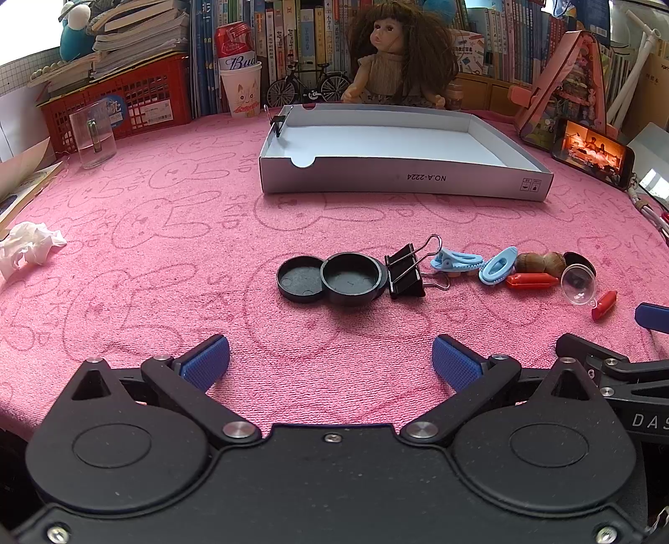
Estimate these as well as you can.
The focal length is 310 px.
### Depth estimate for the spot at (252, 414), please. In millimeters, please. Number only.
128

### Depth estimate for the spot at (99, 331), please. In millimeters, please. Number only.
154

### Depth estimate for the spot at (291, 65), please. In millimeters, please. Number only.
520

